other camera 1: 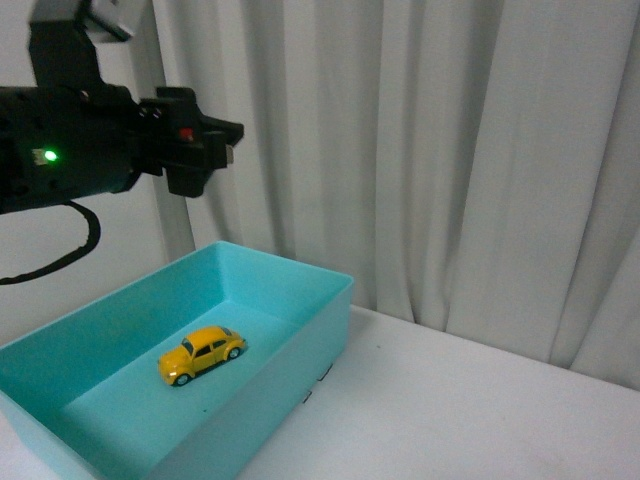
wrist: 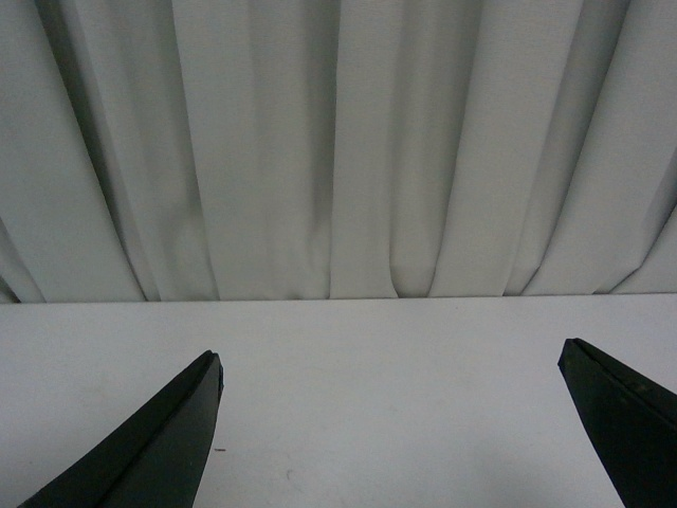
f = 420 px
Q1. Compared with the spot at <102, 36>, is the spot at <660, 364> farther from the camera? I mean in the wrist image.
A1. yes

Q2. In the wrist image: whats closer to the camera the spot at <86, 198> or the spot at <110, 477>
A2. When the spot at <86, 198> and the spot at <110, 477> are compared by distance to the camera, the closer is the spot at <110, 477>.

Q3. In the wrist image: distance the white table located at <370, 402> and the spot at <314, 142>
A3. The white table located at <370, 402> and the spot at <314, 142> are 26.6 cm apart.

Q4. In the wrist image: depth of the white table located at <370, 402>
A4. The distance between the lens and the white table located at <370, 402> is 41.3 cm.

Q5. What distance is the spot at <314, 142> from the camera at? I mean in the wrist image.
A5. The camera is separated from the spot at <314, 142> by 42.9 cm.

